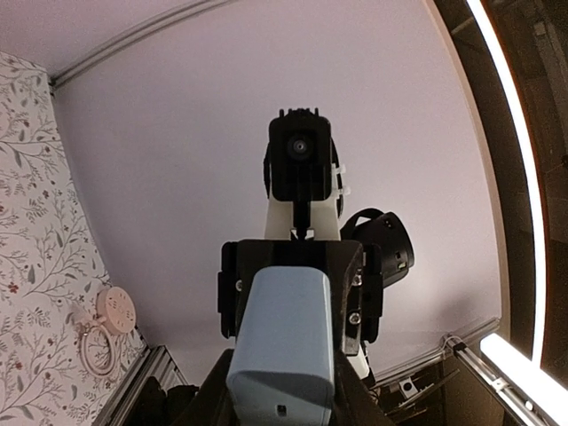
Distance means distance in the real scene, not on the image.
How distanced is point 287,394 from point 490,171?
2.654m

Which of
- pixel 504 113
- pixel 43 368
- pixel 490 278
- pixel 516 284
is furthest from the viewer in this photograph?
pixel 516 284

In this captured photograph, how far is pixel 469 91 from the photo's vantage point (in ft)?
6.528

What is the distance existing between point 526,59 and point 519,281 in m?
1.915

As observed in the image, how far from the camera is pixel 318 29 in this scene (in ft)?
1.993

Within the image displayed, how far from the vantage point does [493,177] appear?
6.798ft

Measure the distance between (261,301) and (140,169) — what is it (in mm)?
645

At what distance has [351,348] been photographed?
14.7 centimetres

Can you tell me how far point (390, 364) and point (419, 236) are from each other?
359 millimetres

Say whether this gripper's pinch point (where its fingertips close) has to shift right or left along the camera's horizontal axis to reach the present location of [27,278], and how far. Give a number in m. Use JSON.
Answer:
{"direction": "left", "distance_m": 0.404}

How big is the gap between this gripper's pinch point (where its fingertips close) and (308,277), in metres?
0.032

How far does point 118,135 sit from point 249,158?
1.048ft

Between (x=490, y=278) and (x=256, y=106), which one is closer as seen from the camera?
(x=256, y=106)

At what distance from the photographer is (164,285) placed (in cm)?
67.1

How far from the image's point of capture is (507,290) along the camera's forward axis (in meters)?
2.155

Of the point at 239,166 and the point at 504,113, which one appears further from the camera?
the point at 504,113

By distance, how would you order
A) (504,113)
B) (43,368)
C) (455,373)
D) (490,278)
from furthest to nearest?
(504,113)
(490,278)
(455,373)
(43,368)

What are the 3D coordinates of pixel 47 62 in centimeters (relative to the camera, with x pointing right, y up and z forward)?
(-54.4, 33.9, 50.1)

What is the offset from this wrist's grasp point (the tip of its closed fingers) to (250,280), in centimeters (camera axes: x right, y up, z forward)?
(-1.4, 2.0, 3.9)

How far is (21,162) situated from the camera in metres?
0.407

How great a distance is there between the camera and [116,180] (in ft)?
2.089

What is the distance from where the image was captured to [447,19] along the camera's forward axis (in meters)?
1.934

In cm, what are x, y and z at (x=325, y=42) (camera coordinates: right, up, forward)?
(10.0, 37.7, 61.2)

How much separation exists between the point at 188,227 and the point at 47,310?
354 mm

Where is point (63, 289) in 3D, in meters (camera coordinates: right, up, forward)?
(-0.390, -0.146, 0.432)

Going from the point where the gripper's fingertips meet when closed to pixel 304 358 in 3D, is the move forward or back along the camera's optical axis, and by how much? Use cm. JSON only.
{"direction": "back", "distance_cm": 2.6}

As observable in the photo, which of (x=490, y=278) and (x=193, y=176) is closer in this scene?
(x=193, y=176)
